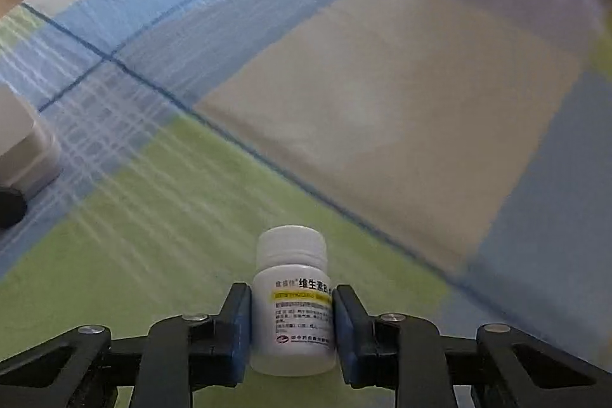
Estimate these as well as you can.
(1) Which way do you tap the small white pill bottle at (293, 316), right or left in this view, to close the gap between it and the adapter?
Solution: left
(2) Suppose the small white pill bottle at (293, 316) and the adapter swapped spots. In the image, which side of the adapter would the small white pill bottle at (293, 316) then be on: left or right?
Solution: left
